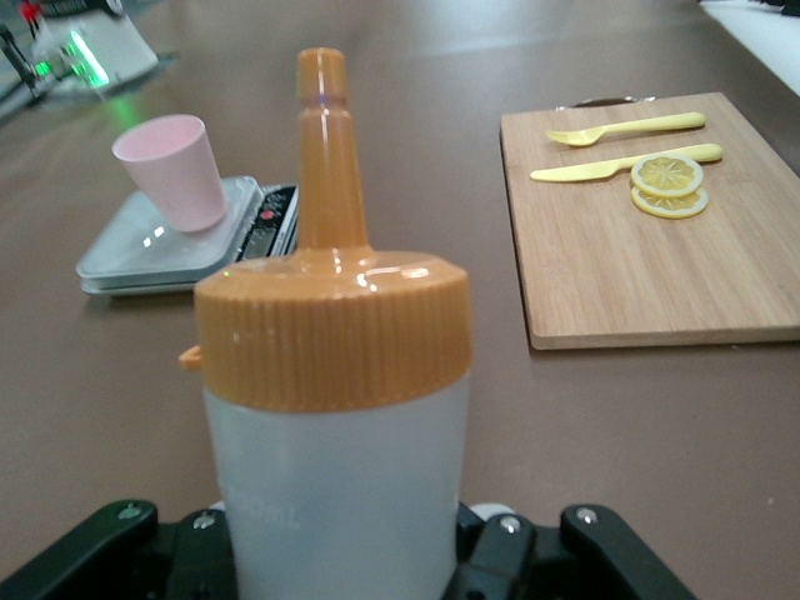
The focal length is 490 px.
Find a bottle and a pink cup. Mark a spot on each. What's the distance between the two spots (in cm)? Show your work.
Bottle: at (331, 355), depth ~ 6.9 cm
Pink cup: at (179, 184), depth ~ 40.2 cm
Difference across the image ~ 20.6 cm
Depth difference = 40.2 - 6.9 = 33.3 cm
Total distance = sqrt(difference across the image**2 + depth difference**2) = sqrt(20.6**2 + 33.3**2) = 39.2 cm
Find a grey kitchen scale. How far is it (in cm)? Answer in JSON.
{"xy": [140, 255], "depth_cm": 43.8}
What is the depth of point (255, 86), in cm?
77.2
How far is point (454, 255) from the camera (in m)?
0.43
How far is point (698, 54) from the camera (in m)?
0.62
